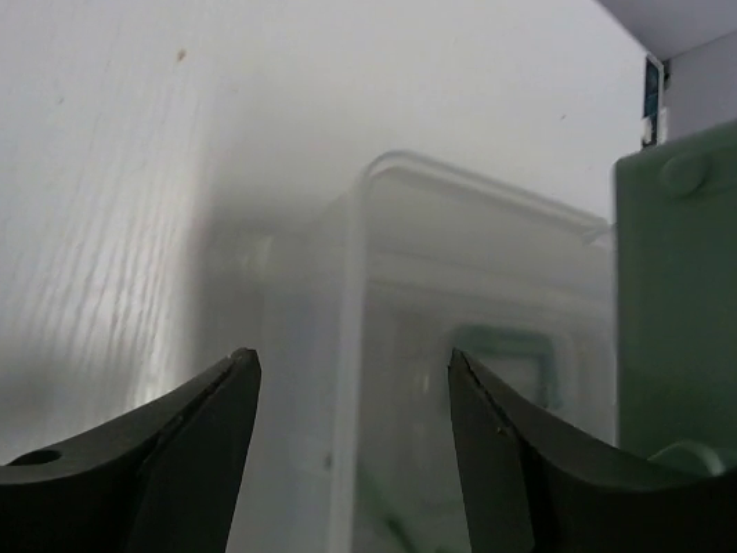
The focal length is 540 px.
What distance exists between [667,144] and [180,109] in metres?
0.219

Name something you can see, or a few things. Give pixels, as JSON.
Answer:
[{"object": "hazy clear lid", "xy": [486, 239]}]

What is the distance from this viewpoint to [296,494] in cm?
28.3

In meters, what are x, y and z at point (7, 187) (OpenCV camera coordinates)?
(-0.146, -0.036, 0.221)

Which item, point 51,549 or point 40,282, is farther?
point 40,282

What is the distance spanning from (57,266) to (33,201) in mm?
28

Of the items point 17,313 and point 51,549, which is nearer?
point 51,549

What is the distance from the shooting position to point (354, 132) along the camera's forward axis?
1.090ft

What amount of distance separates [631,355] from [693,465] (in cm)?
3.0

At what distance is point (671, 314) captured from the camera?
130 millimetres

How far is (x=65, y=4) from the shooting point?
24.2 cm

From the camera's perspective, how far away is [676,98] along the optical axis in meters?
0.627

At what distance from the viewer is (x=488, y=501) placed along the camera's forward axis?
9.6 centimetres

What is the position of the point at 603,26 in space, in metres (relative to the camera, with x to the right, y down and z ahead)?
(0.228, -0.242, 0.529)

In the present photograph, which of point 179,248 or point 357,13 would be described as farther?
point 357,13

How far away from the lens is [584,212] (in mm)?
479

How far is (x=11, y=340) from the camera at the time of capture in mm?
216

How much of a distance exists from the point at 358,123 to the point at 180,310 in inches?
6.20
